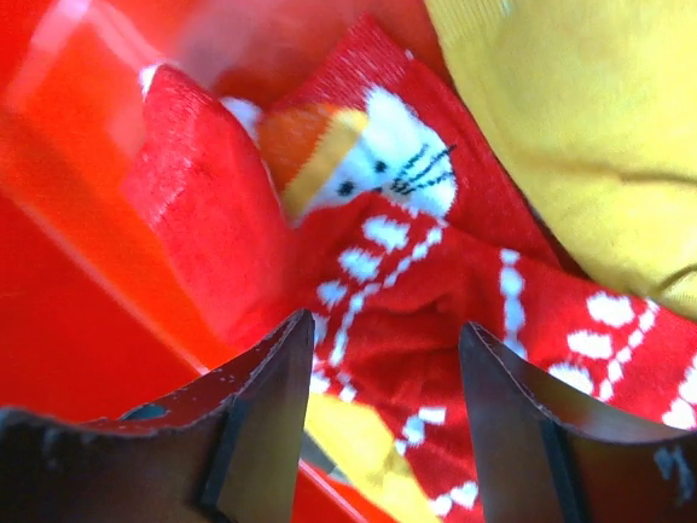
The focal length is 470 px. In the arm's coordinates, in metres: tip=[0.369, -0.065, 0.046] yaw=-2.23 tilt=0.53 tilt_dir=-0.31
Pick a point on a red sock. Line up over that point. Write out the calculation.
Red sock: at (399, 280)
Going straight down, the gripper lands at: (386, 330)
Gap right in the picture ≈ 0.003 m
Gap up in the picture ≈ 0.015 m
Picture right, in the arm's axes = (cos(yaw), sin(yaw)) = (cos(-2.23), sin(-2.23)) = (-0.612, -0.790)
Picture up, in the arm's axes = (-sin(yaw), cos(yaw)) = (0.790, -0.612)
Move = gap right × picture right + gap up × picture up = 0.003 × (-0.612, -0.790) + 0.015 × (0.790, -0.612) = (0.010, -0.012) m
New position = tip + move = (0.369, -0.065) + (0.010, -0.012) = (0.379, -0.077) m
Length of the move = √(0.010² + (-0.012)²) = 0.016 m
Lined up to begin with (within 0.02 m)? 0.016 < 0.02, so yes
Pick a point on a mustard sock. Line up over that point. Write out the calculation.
Mustard sock: at (580, 135)
Going straight down, the gripper lands at: (386, 330)
Gap right in the picture ≈ 0.055 m
Gap up in the picture ≈ 0.059 m
Picture right, in the arm's axes = (cos(yaw), sin(yaw)) = (cos(-2.23), sin(-2.23)) = (-0.612, -0.790)
Picture up, in the arm's axes = (-sin(yaw), cos(yaw)) = (0.790, -0.612)
Move = gap right × picture right + gap up × picture up = 0.055 × (-0.612, -0.790) + 0.059 × (0.790, -0.612) = (0.013, -0.080) m
New position = tip + move = (0.369, -0.065) + (0.013, -0.080) = (0.382, -0.145) m
Length of the move = √(0.013² + (-0.080)²) = 0.081 m
Lined up to begin with (within 0.02 m)? 0.081 ≥ 0.02, so no
